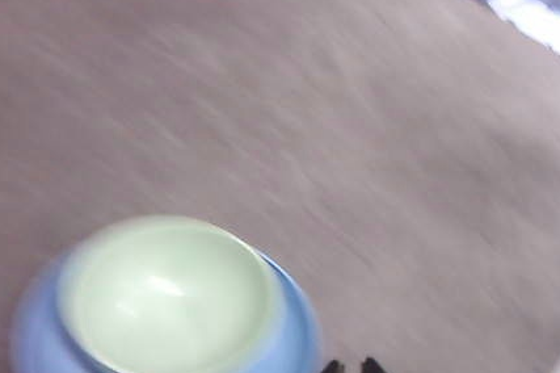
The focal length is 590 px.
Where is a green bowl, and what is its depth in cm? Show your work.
Position in the image: (169, 302)
Edge pixels: (101, 368), (233, 236)
Apparent size = √((233 - 101)² + (368 - 236)²) = 187 px
True size ≈ 13.6 cm
Depth = focal length · true size / apparent size = 590 · 13.6 / 187 = 42.9 cm
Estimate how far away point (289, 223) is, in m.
0.562
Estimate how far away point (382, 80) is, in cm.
80.2
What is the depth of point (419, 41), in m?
0.915
